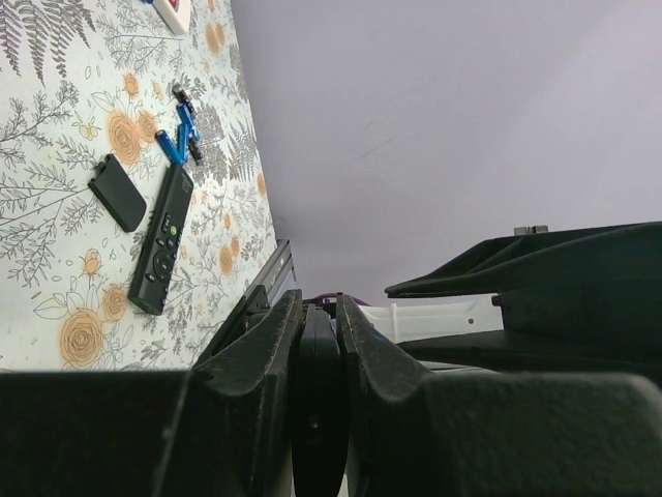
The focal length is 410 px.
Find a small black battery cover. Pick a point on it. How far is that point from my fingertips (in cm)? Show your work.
Where the fingertips would meet: at (319, 301), depth ≈ 14.9 cm
Small black battery cover: at (114, 186), depth ≈ 32.3 cm
Ahead = object depth − fingertip depth = 32.3 − 14.9 = 17.4 cm
Right of the fingertips ≈ -16.6 cm
Down from the fingertips ≈ -7.0 cm
Distance = √(ahead² + right² + down²) = √(17.4² + (-16.6)² + (-7.0)²) = 25.0 cm
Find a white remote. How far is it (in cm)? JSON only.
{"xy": [173, 18], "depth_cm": 42.7}
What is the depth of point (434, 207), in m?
0.757
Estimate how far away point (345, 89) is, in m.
0.703
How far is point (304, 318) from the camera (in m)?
0.130
